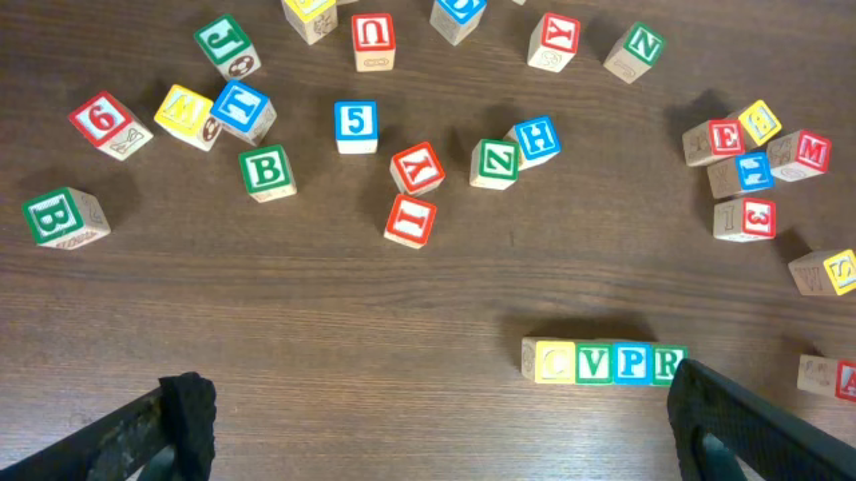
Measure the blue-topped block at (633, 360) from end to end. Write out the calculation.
Physical size ≈ 3.0 cm
Endpoints: (633, 342), (633, 384)
Apparent size = 384 - 342 = 42 px
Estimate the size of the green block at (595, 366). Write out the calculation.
Physical size ≈ 2.9 cm
Endpoints: (595, 344), (595, 384)
Apparent size = 384 - 344 = 40 px
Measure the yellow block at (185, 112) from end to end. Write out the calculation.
Physical size ≈ 3.1 cm
Endpoints: (163, 102), (204, 121)
Apparent size = √((204 - 163)² + (121 - 102)²) = 45 px
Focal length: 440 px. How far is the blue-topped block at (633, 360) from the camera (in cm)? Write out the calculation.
Distance = focal length · physical size / apparent size = 440 · 3.0 / 42 = 31.4 cm
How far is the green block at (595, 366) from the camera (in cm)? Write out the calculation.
Distance = focal length · physical size / apparent size = 440 · 2.9 / 40 = 31.9 cm
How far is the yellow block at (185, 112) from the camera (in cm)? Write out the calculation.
Distance = focal length · physical size / apparent size = 440 · 3.1 / 45 = 30.3 cm
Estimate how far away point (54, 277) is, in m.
0.30
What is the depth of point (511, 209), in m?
0.35
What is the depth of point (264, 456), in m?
0.31
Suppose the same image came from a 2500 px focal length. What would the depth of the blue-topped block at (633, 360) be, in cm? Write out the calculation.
Distance = focal length · physical size / apparent size = 2500 · 3.0 / 42 = 178.6 cm
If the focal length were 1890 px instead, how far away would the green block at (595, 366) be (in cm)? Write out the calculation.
Distance = focal length · physical size / apparent size = 1890 · 2.9 / 40 = 137.0 cm
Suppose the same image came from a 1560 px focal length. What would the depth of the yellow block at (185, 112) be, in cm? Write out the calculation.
Distance = focal length · physical size / apparent size = 1560 · 3.1 / 45 = 107.5 cm
